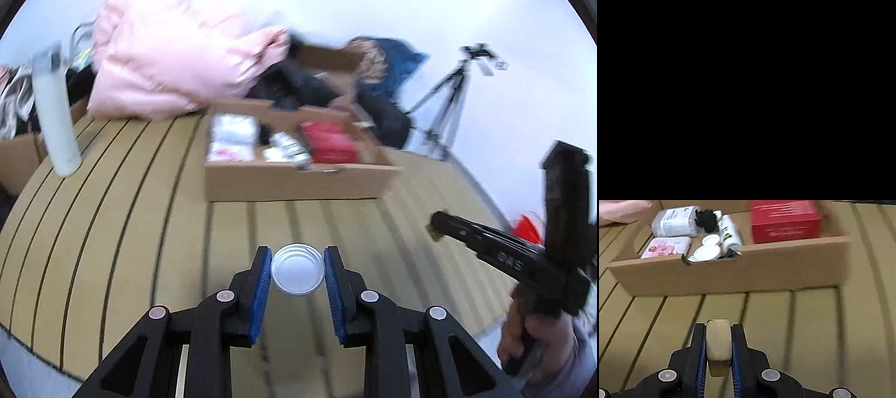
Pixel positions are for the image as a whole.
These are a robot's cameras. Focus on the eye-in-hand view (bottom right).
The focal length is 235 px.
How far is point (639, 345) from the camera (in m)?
0.272
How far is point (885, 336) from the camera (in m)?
0.194
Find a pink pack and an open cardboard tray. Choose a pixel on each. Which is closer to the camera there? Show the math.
Pink pack: pixel (668, 247), depth ~ 38.1 cm
Open cardboard tray: pixel (733, 270), depth ~ 26.6 cm
Comparison: 26.6 < 38.1
Answer: open cardboard tray
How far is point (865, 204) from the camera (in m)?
0.370
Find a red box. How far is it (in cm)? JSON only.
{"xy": [785, 218], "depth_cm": 32.4}
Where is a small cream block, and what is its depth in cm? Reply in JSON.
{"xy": [718, 345], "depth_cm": 10.1}
